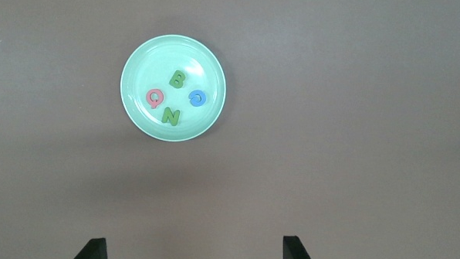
[request] For alignment with the small green letter at (177, 80), is a rightward move of the end effector required? Write 1 for yes and 0 for no.
[reply] 0
[request] Robot, how far forward along the tool axis is the small green letter at (177, 80) from your fingertips?
[reply] ~43.0 cm
[request] In this camera frame, is the small green letter at (177, 80) above or below where the gripper is pointing, i.e. should it move up or down?
[reply] Up
